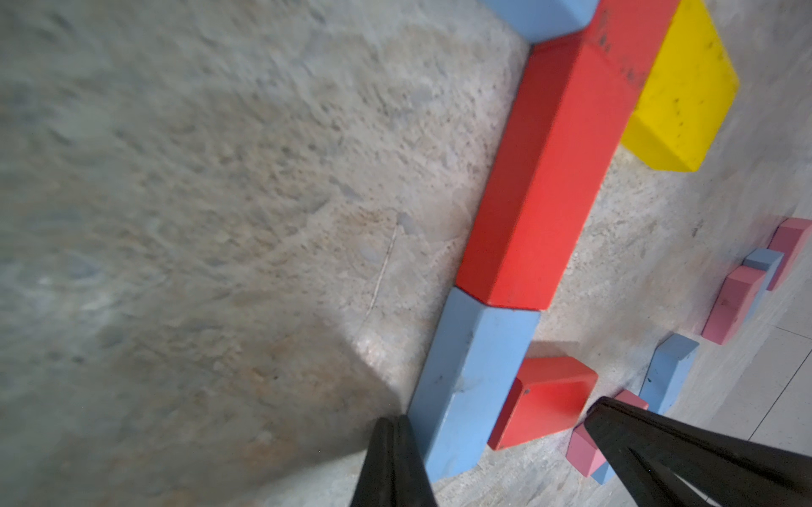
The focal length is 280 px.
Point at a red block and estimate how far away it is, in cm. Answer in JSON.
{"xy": [588, 69], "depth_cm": 6.3}
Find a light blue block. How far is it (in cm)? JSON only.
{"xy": [542, 20], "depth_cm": 6.1}
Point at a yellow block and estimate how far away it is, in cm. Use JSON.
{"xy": [692, 85], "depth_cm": 8.7}
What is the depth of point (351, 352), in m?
0.074
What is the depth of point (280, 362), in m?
0.066
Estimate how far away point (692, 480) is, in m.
0.117
